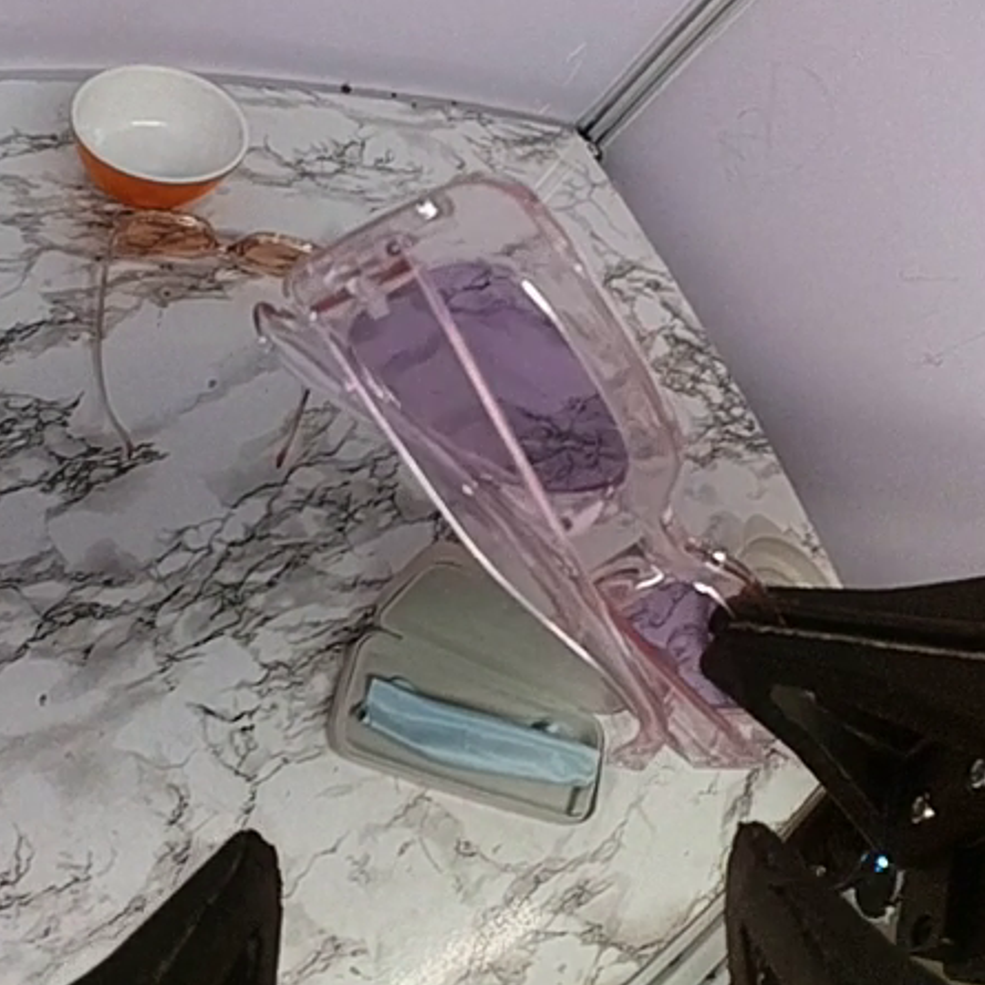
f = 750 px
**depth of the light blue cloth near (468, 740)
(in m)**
About 0.383 metres

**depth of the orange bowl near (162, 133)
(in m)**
About 0.434 metres

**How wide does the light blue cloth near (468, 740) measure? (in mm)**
About 33 millimetres

